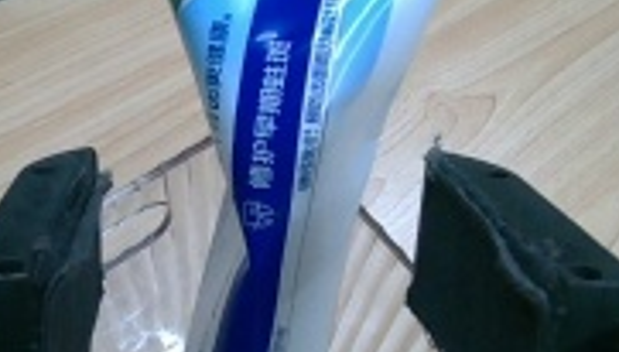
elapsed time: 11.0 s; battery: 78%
1. Work out how far the toothpaste tube seen at (282, 203) is from the camera's viewpoint. A rough figure will do. Answer in a sentence.
The toothpaste tube seen at (282, 203) has a depth from the camera of 5 inches.
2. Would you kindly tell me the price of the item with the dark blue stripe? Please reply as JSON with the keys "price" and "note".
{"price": null, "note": "The price can't be told from the photo."}
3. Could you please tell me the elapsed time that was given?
11.0 s
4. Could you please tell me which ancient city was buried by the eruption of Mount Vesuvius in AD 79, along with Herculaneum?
Pompeii was buried by that eruption.
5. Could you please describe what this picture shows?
Two dark gripper jaws are on either side of a blue and white tube with printed writing, above a clear item and a light wood-grain surface.
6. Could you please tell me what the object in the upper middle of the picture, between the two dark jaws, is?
It is a blue and white tube with printed writing on it.
